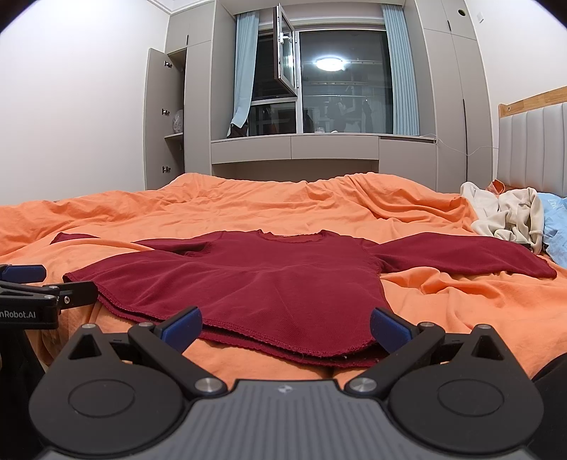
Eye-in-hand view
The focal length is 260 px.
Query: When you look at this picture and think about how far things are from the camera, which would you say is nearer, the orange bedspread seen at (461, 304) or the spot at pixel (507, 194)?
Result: orange bedspread seen at (461, 304)
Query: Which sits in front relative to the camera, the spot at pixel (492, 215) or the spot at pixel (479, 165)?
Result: spot at pixel (492, 215)
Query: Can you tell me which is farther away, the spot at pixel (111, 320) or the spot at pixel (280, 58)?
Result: spot at pixel (280, 58)
